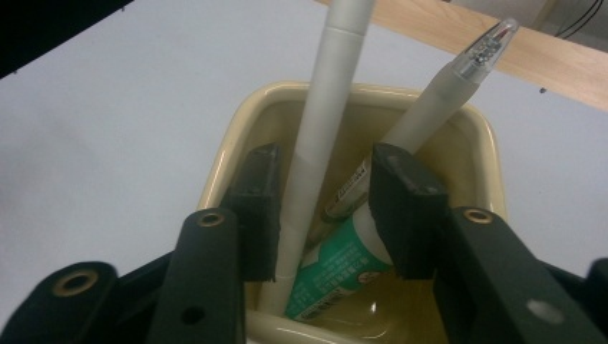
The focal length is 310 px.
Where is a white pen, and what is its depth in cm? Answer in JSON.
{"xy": [316, 144], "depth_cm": 9.2}
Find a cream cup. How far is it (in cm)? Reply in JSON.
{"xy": [231, 136], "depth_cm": 9.9}
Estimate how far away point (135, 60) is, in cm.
29.6
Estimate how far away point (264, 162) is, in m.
0.09
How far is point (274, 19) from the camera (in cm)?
31.2
